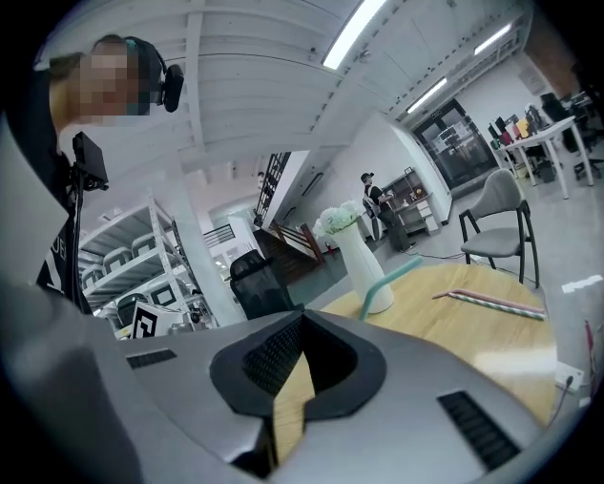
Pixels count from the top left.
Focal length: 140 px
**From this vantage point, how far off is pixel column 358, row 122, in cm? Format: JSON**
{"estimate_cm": 263.7}

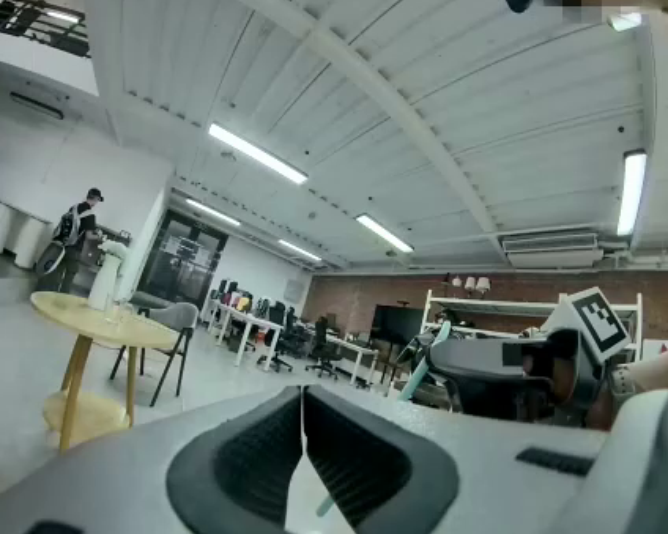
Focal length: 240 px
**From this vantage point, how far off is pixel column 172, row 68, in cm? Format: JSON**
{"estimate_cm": 173.7}

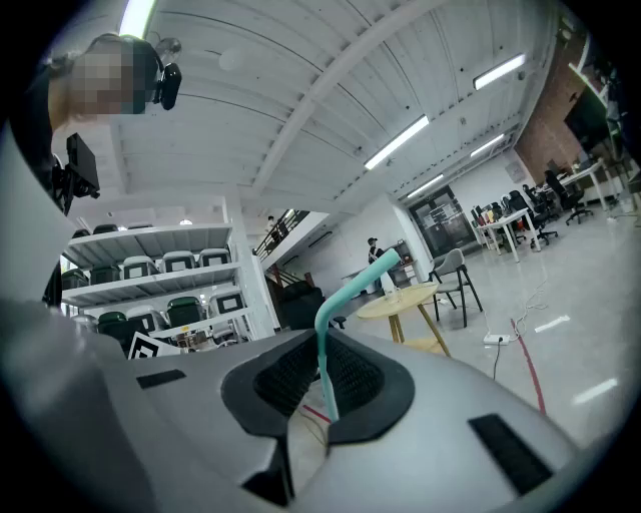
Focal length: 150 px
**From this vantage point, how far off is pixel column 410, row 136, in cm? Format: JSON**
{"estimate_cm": 174.8}

